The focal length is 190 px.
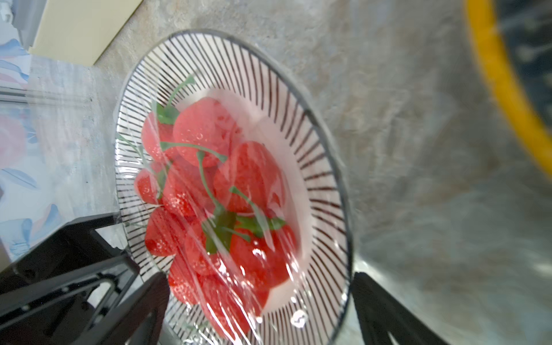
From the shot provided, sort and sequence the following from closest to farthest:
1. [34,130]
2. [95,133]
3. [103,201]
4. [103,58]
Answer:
[103,58]
[95,133]
[103,201]
[34,130]

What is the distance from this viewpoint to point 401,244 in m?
0.10

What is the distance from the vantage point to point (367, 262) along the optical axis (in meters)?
0.11

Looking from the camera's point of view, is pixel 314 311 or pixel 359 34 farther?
pixel 314 311

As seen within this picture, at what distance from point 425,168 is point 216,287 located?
0.13 metres

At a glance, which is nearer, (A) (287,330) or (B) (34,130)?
(A) (287,330)

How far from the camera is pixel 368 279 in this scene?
8.3 cm

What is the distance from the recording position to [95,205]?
1.127 ft

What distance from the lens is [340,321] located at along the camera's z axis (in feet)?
0.37

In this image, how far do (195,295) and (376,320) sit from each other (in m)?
0.11

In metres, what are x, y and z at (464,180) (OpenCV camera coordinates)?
(0.086, 0.003, 0.082)

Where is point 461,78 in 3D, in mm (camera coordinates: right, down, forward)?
(82, -36, 80)

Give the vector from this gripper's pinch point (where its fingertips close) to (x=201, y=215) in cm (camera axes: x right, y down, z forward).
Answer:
(-3.9, -2.6, 2.5)

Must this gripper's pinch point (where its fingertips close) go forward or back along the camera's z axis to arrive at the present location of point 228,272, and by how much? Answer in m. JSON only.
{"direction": "forward", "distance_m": 0.021}

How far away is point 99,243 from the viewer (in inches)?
7.45

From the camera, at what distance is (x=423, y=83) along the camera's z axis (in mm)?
87

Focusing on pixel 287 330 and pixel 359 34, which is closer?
pixel 359 34

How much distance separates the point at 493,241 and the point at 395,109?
2.57 inches

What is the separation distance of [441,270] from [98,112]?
399 millimetres

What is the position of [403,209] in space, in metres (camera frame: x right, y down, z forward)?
(0.069, 0.017, 0.096)

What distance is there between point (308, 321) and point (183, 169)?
123mm

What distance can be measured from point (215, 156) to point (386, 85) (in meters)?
0.10

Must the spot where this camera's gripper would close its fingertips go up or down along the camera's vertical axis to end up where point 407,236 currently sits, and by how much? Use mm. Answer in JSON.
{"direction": "up", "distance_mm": 21}

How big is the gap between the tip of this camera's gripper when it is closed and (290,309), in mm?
54

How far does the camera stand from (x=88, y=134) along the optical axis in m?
0.32

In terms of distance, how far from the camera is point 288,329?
0.13 meters

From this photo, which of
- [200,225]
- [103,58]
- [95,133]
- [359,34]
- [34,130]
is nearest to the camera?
[359,34]
